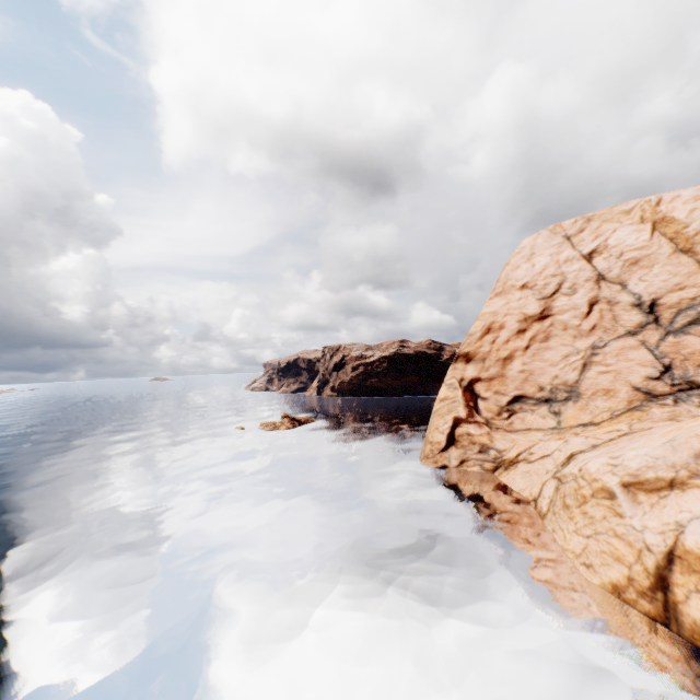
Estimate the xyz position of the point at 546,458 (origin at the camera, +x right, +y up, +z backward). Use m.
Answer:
(15.52, -8.60, -27.67)

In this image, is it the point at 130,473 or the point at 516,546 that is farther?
the point at 130,473

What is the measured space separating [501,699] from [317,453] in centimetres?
3076

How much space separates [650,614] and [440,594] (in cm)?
807

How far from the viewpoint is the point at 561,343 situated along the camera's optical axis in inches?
1513

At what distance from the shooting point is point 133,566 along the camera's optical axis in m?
19.0

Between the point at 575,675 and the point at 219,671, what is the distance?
39.5 feet

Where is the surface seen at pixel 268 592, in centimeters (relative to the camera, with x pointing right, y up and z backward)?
(-381, -1131, -1634)

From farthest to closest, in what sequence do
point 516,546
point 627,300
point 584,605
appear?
point 627,300, point 516,546, point 584,605

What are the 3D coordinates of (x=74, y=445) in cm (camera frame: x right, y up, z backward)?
(-3949, -1374, -5025)

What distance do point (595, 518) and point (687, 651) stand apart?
554 cm

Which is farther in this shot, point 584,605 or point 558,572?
point 558,572

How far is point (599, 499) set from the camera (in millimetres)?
17656

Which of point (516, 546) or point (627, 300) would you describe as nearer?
point (516, 546)

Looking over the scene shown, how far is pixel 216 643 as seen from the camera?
44.2 ft

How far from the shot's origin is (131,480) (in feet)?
110

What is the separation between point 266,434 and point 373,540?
114ft

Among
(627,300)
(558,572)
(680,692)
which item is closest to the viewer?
(680,692)

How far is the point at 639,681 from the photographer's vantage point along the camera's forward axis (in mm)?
11211

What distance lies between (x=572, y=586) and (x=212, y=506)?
75.7 feet

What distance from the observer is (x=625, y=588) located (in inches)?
586

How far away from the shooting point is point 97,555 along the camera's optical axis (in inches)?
797

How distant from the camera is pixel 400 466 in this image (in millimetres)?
34406
